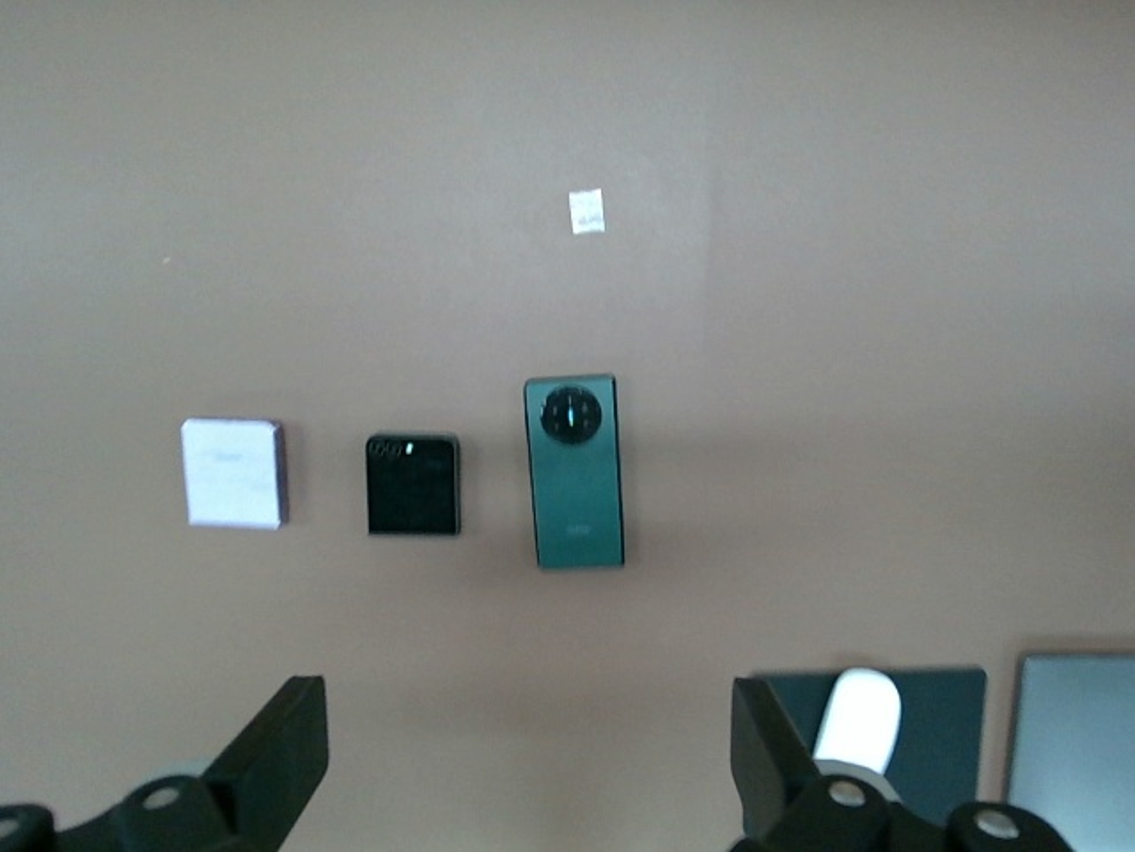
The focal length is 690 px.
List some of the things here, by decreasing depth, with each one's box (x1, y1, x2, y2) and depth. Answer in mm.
dark green mouse pad: [752, 667, 986, 825]; 603 mm
gray laptop: [1006, 653, 1135, 852]; 594 mm
white computer mouse: [814, 667, 901, 776]; 583 mm
black folded flip phone: [365, 433, 459, 536]; 547 mm
small white paper tag: [181, 419, 287, 529]; 540 mm
green smartphone: [525, 375, 624, 568]; 538 mm
small white paper tag: [569, 188, 605, 234]; 518 mm

